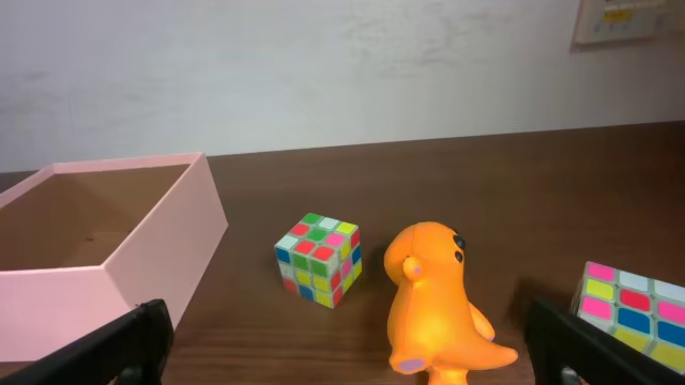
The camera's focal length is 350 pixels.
After rotating the image 180 degrees, is the orange toy on the right or left of the colour cube near [317, 249]? Format: JSON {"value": "left"}
To extend this photo's scene beyond the gripper, continuing away from the orange toy, should I add canvas on the left or right edge? Format: JSON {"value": "left"}
Which of the orange toy or the colour cube near [317, 249] has the larger y coordinate if y increases downward in the image? Format: JSON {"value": "the orange toy"}
